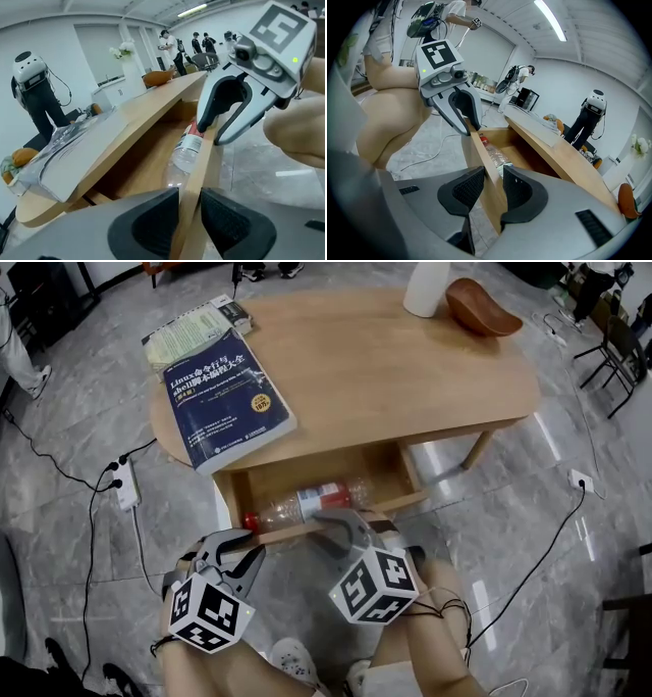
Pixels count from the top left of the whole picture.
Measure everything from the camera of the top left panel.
For the spot at pixel x=196, y=55 and the spot at pixel x=115, y=144, which is farther from the camera? Answer: The spot at pixel x=196, y=55.
I'd like the distance from the camera to the spot at pixel x=109, y=54. Answer in m. Answer: About 2.93 m.
does the spot at pixel x=102, y=85 sit further than 4 m away from the lens Answer: No.
Please report the distance between the lens and the spot at pixel x=245, y=118. Answer in m. Answer: About 0.13 m.
how far away is the spot at pixel x=127, y=132 from the camera in this shot
Answer in m. Answer: About 0.21 m.
depth from camera for the spot at pixel x=114, y=62
Answer in m. Answer: About 3.06 m.
